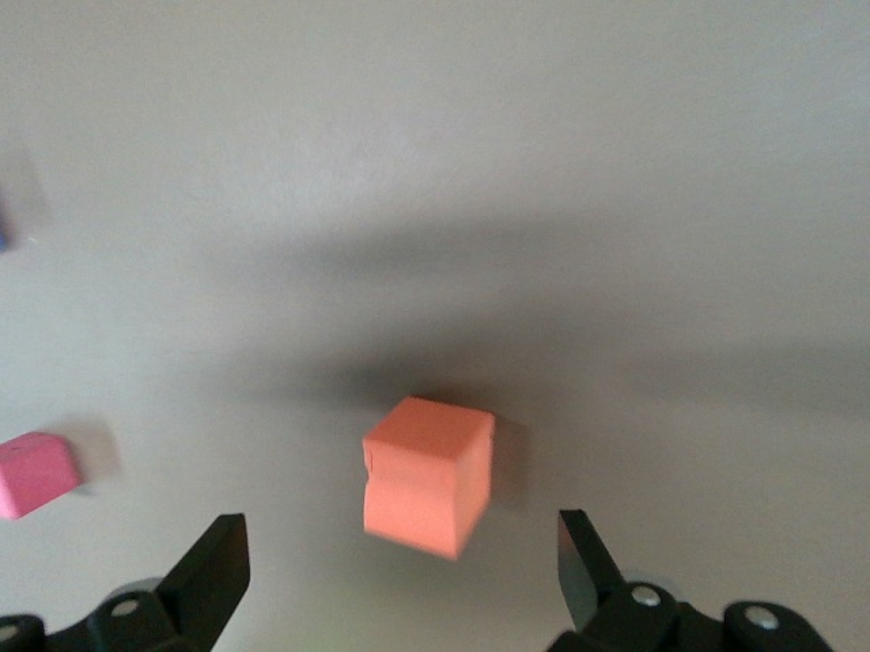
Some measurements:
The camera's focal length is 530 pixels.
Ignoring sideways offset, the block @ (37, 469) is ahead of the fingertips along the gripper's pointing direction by 10.0 in.
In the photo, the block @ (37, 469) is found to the left of the gripper.
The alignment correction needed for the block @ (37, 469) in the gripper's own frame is 12.3 in left and 3.3 in down.
